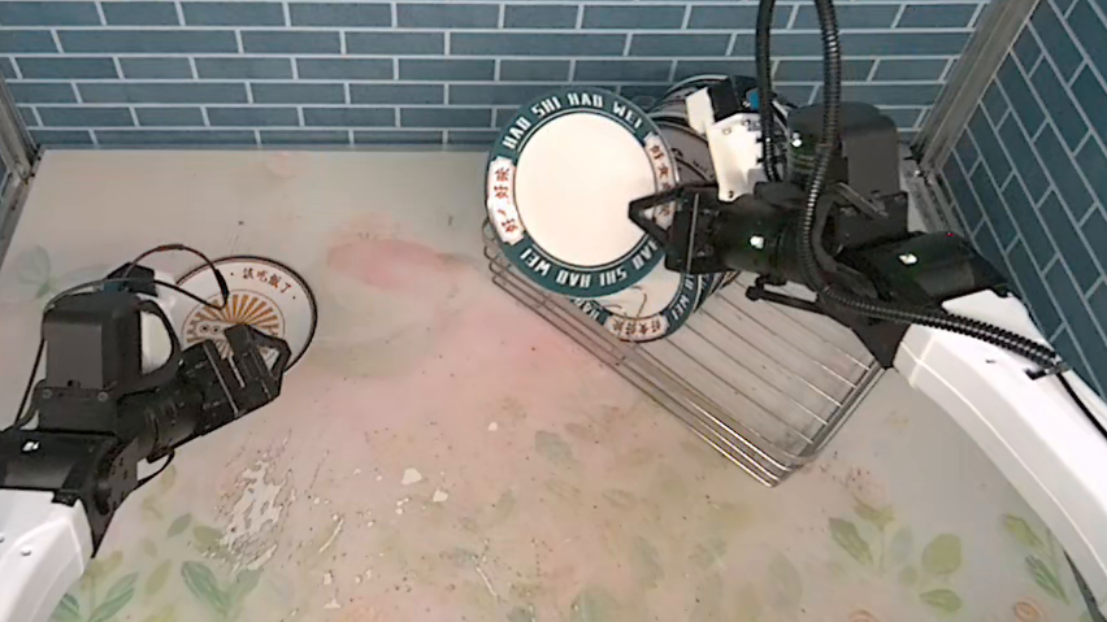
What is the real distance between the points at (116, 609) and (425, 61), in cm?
68.5
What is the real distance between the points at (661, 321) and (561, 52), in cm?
36.0
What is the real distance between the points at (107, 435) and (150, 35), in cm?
64.0
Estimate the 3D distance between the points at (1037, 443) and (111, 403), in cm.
53.8
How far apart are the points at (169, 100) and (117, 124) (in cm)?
8.9
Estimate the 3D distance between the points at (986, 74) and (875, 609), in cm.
66.6
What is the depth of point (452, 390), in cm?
101.5
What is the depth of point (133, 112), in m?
1.235
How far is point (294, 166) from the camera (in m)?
1.229
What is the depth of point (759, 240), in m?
0.677
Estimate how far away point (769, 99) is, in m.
0.689
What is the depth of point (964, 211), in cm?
122.5
